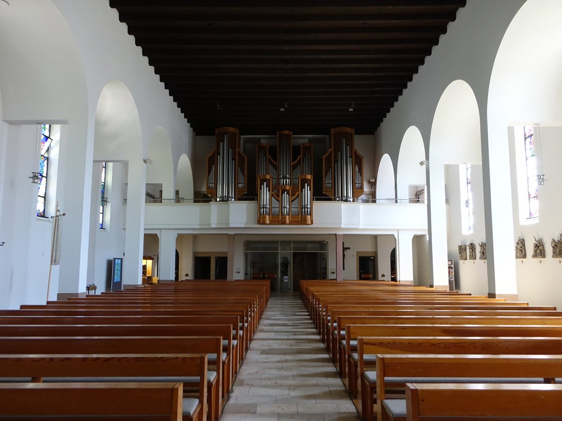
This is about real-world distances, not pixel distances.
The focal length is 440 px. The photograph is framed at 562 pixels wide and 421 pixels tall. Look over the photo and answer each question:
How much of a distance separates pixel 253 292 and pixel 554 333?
5302mm

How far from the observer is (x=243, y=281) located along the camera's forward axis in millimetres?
12383

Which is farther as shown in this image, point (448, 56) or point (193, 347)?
point (448, 56)

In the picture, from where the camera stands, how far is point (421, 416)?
1445 mm

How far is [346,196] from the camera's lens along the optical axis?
1412cm

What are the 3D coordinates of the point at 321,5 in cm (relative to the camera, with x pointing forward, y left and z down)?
(770, -70, -358)

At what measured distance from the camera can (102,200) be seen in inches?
515

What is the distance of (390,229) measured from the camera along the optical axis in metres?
13.5

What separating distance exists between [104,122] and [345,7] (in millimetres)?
5462

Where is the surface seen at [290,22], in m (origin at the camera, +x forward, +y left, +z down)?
(8.24, -0.18, -3.52)

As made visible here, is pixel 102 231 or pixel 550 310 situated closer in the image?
pixel 550 310

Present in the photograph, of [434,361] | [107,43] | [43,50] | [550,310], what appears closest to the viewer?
[434,361]

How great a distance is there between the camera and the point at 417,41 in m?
9.12

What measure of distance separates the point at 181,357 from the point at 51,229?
8.10 meters

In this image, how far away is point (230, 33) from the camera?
28.2 ft

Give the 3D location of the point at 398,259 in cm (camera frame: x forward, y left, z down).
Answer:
(1337, -357, 147)

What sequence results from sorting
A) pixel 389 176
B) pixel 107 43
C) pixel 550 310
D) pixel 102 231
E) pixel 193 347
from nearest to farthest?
1. pixel 193 347
2. pixel 550 310
3. pixel 107 43
4. pixel 102 231
5. pixel 389 176

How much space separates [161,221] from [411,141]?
7.75m

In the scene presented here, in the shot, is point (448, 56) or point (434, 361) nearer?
point (434, 361)

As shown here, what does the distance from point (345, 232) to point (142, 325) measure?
1087 centimetres

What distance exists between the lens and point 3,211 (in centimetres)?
740

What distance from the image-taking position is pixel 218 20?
26.6 feet

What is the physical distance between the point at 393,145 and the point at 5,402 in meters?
12.6
